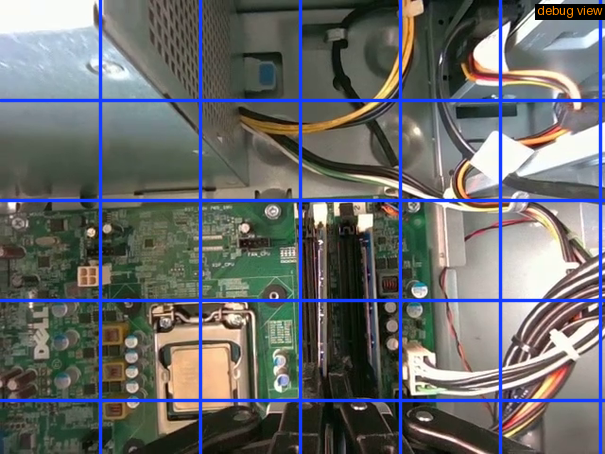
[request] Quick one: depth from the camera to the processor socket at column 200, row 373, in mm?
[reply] Roughly 186 mm.
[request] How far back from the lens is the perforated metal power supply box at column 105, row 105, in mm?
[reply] Roughly 84 mm.
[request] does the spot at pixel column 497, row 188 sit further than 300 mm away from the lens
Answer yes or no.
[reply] No.
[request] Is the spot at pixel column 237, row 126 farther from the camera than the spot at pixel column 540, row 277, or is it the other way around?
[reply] The spot at pixel column 540, row 277.
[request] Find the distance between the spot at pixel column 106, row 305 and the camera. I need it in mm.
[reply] Roughly 193 mm.
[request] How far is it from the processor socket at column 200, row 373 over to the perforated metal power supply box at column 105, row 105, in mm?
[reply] Roughly 142 mm.
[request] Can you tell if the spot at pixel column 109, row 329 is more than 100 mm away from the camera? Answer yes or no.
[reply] Yes.
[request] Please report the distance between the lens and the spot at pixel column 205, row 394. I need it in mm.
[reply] Roughly 185 mm.
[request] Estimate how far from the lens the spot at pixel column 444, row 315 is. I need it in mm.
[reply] Roughly 200 mm.
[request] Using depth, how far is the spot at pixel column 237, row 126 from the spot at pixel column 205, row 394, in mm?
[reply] Roughly 132 mm.
